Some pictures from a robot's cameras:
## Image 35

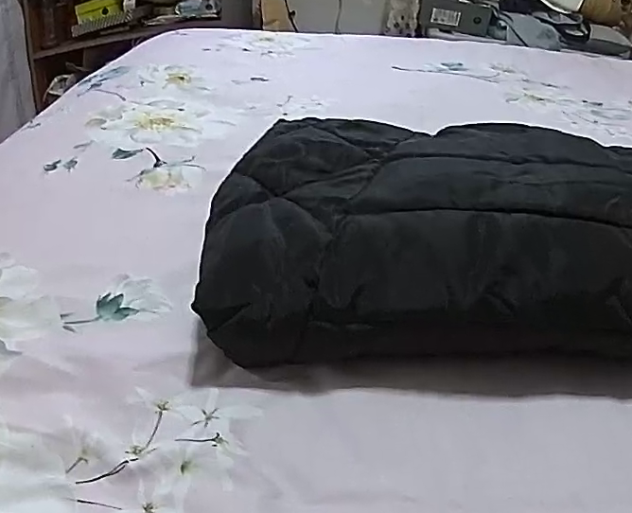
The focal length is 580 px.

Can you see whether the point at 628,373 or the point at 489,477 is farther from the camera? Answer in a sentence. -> Between the point at 628,373 and the point at 489,477, the greater distance from the camera belongs to the point at 628,373.
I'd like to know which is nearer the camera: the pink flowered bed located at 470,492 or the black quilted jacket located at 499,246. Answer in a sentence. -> When the pink flowered bed located at 470,492 and the black quilted jacket located at 499,246 are compared by distance to the camera, the closer is the pink flowered bed.
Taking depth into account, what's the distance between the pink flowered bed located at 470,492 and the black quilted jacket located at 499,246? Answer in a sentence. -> Measured point to point, the pink flowered bed located at 470,492 and the black quilted jacket located at 499,246 are 15.0 centimetres apart.
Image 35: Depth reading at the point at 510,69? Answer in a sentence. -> The distance from the camera to the point at 510,69 comes out to 104.2 centimetres.
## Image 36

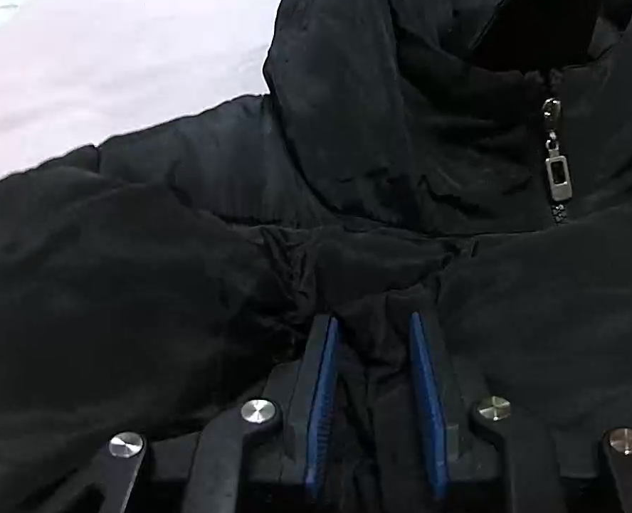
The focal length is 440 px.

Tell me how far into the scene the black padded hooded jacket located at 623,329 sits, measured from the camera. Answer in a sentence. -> The depth of the black padded hooded jacket located at 623,329 is 10.7 centimetres.
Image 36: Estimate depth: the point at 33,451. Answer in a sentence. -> The photo places the point at 33,451 at a depth of 8.4 centimetres.
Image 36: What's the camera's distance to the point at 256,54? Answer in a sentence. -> The depth at the point at 256,54 is 19.3 centimetres.
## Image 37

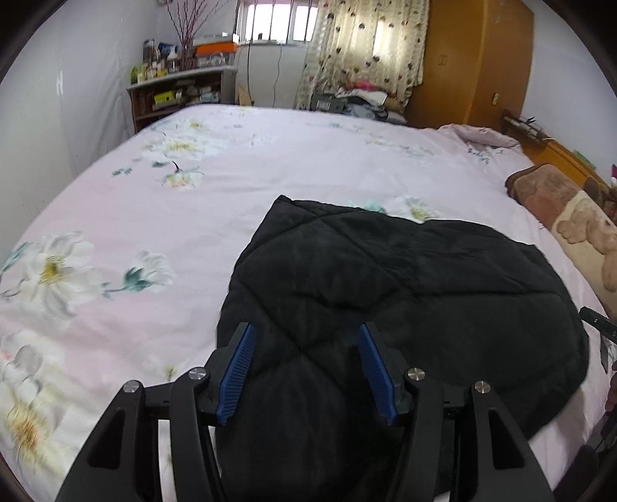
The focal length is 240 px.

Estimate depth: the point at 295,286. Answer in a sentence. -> The point at 295,286 has a depth from the camera of 15.6 centimetres.
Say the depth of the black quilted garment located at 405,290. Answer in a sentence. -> The depth of the black quilted garment located at 405,290 is 15.3 centimetres.
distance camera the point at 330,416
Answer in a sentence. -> The photo places the point at 330,416 at a depth of 10.8 centimetres.
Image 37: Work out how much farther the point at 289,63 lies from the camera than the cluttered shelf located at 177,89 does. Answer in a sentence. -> Relative to the cluttered shelf located at 177,89, the point at 289,63 is further back by 17.5 centimetres.
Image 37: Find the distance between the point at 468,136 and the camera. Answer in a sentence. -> Relative to the camera, the point at 468,136 sits at a depth of 90.7 centimetres.
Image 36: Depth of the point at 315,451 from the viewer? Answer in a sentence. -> From the lens, the point at 315,451 is about 7.4 centimetres away.
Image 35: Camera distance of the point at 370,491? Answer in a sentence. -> The distance from the camera to the point at 370,491 comes out to 29.7 centimetres.
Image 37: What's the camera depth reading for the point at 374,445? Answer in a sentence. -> The photo places the point at 374,445 at a depth of 9.6 centimetres.
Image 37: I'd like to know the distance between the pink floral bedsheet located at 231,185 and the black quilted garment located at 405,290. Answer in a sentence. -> Going straight from the pink floral bedsheet located at 231,185 to the black quilted garment located at 405,290 covers 30.8 centimetres.
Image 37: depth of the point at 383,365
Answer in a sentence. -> The point at 383,365 has a depth from the camera of 8.3 centimetres.
